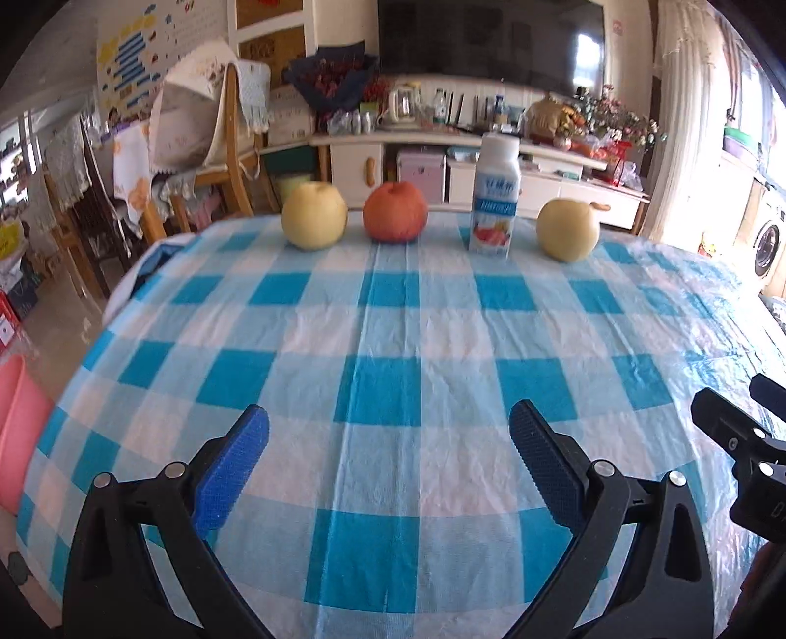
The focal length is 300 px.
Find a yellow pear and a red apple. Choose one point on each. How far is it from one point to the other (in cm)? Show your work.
Yellow pear: at (314, 214), depth ≈ 30.0 cm
Red apple: at (395, 211), depth ≈ 30.9 cm
Difference in the image plane ≈ 8.6 cm
Depth difference = 30.9 - 30.0 = 0.9 cm
Straight-line distance = √(difference in the image plane² + depth difference²) = √(8.6² + 0.9²) = 8.6 cm
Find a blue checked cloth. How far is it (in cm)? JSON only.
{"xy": [383, 344], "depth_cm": 22.5}
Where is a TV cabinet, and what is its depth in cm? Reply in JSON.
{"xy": [442, 167], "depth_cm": 118.3}
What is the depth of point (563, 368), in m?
0.199
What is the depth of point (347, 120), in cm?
110.5
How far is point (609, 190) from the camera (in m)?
1.118
